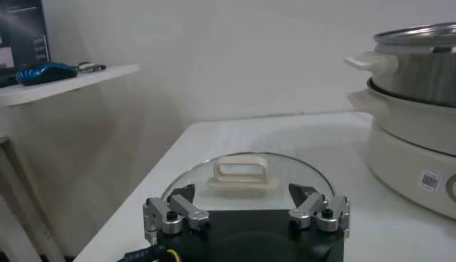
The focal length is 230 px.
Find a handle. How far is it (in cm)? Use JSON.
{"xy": [374, 62], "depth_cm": 30.1}
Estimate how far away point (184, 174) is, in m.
0.471
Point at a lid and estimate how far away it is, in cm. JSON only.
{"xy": [241, 181], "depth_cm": 37.3}
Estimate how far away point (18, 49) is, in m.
0.660
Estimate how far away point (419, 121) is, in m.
0.279
